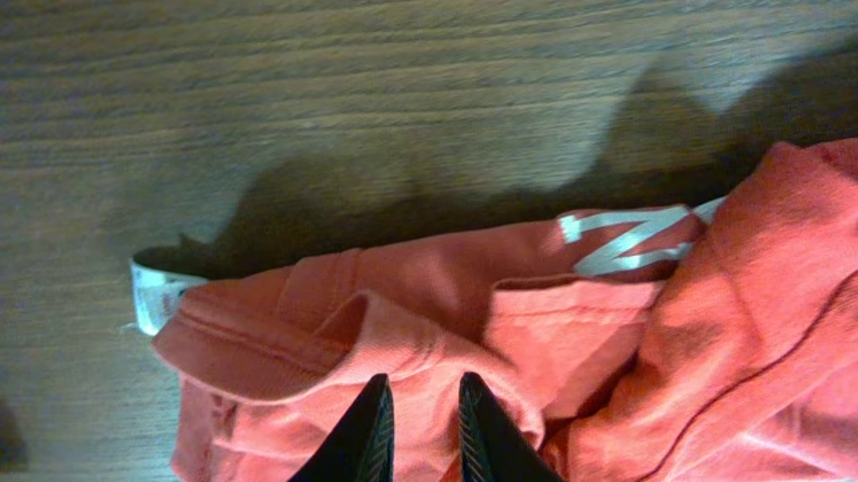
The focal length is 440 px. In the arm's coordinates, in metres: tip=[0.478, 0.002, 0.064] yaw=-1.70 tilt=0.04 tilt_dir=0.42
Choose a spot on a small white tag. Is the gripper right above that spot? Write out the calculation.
Small white tag: at (158, 291)
Where the gripper would land: (431, 276)
Offset right in the image ≈ -0.103 m
Offset up in the image ≈ -0.014 m
Image right, in the arm's axes = (cos(yaw), sin(yaw)) = (cos(-1.70), sin(-1.70)) = (-0.129, -0.992)
Image up, in the arm's axes = (-sin(yaw), cos(yaw)) = (0.992, -0.129)
Move = offset right × image right + offset up × image up = -0.103 × (-0.129, -0.992) + (-0.014) × (0.992, -0.129) = (-0.001, 0.104) m
Goal = tip + move = (0.478, 0.002) + (-0.001, 0.104) = (0.477, 0.106) m
Length of the move = √((-0.001)² + 0.104²) = 0.104 m
Lined up (within 0.02 m)? 0.104 ≥ 0.02, so no
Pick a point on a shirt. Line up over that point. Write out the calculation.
Shirt: at (644, 334)
Where the gripper would land: (431, 276)
Offset right in the image ≈ 0.071 m
Offset up in the image ≈ -0.016 m
Image right, in the arm's axes = (cos(yaw), sin(yaw)) = (cos(-1.70), sin(-1.70)) = (-0.129, -0.992)
Image up, in the arm's axes = (-sin(yaw), cos(yaw)) = (0.992, -0.129)
Move = offset right × image right + offset up × image up = 0.071 × (-0.129, -0.992) + (-0.016) × (0.992, -0.129) = (-0.025, -0.068) m
Goal = tip + move = (0.478, 0.002) + (-0.025, -0.068) = (0.453, -0.066) m
Length of the move = √((-0.025)² + (-0.068)²) = 0.072 m
Lined up already (within 0.02 m)? 0.072 ≥ 0.02, so no
